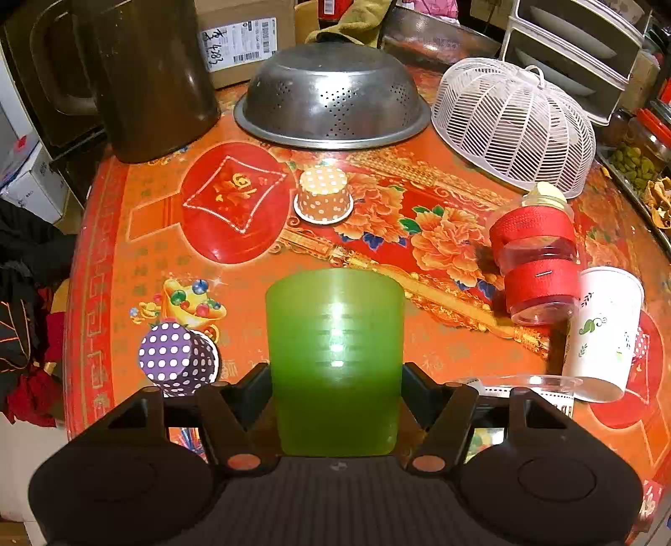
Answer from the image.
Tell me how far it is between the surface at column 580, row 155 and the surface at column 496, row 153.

0.110 m.

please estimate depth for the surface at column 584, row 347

0.155 m.

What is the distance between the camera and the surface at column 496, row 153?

0.272 m.

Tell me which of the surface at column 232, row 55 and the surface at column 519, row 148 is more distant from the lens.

The surface at column 232, row 55.

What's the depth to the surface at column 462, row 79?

0.273 m.

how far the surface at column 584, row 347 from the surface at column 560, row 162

0.211 m.

